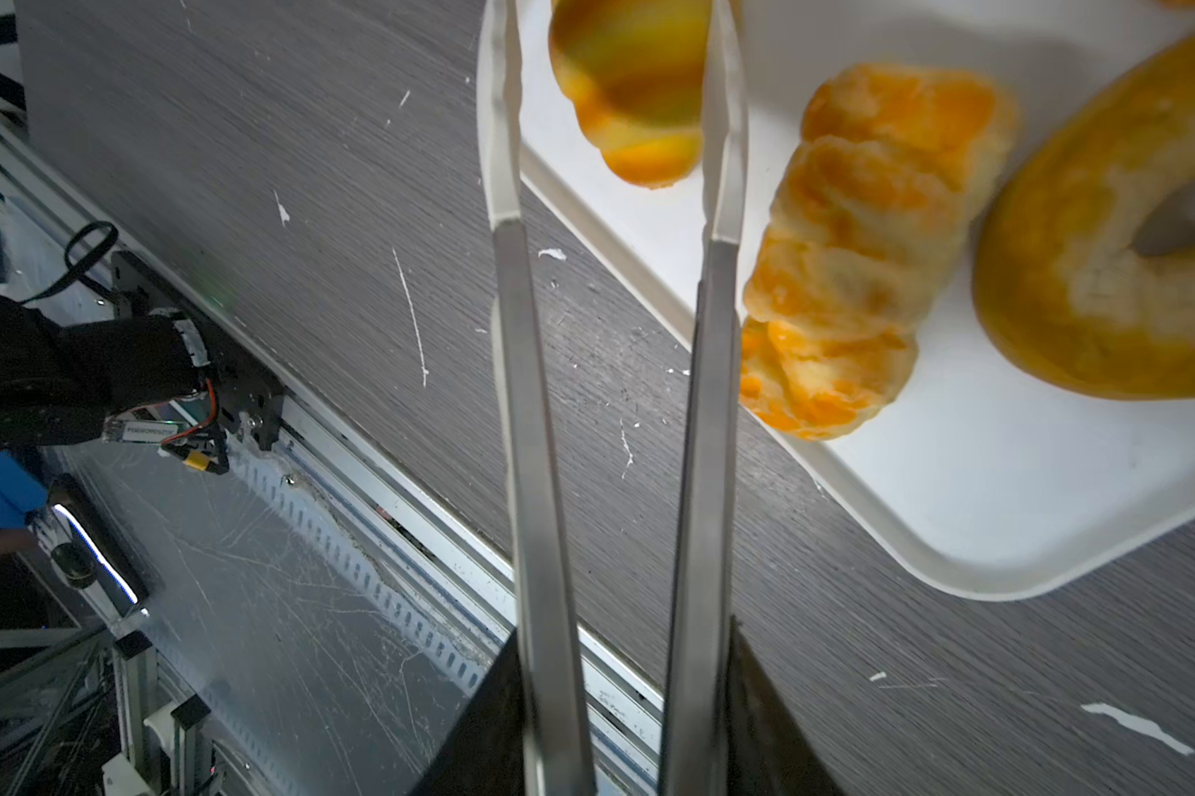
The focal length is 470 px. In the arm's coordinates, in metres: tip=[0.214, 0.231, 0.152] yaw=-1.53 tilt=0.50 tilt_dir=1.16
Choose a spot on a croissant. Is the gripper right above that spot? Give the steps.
Croissant: pixel (908, 133)
Spot straight below the gripper: (756, 419)
Gap right in the image ≈ 0.044 m
Gap up in the image ≈ 0.101 m
Image right, in the arm's axes = (cos(yaw), sin(yaw)) = (cos(-1.53), sin(-1.53)) = (0.041, -0.999)
Image up, in the arm's axes = (-sin(yaw), cos(yaw)) = (0.999, 0.041)
Move = gap right · image right + gap up · image up = 0.044 · (0.041, -0.999) + 0.101 · (0.999, 0.041) = (0.103, -0.040) m
Target = tip + move = (0.214, 0.231) + (0.103, -0.040) = (0.317, 0.191) m
Length of the move = √(0.103² + (-0.040)²) = 0.110 m
Lined up (within 0.02 m)? 0.110 ≥ 0.02, so no
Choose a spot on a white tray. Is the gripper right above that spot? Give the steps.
White tray: pixel (1003, 480)
Spot straight below the gripper: (756, 419)
Gap right in the image ≈ 0.094 m
Gap up in the image ≈ -0.010 m
Image right, in the arm's axes = (cos(yaw), sin(yaw)) = (cos(-1.53), sin(-1.53)) = (0.041, -0.999)
Image up, in the arm's axes = (-sin(yaw), cos(yaw)) = (0.999, 0.041)
Move = gap right · image right + gap up · image up = 0.094 · (0.041, -0.999) + (-0.010) · (0.999, 0.041) = (-0.006, -0.094) m
Target = tip + move = (0.214, 0.231) + (-0.006, -0.094) = (0.208, 0.137) m
Length of the move = √((-0.006)² + (-0.094)²) = 0.094 m
Lined up (within 0.02 m)? 0.094 ≥ 0.02, so no
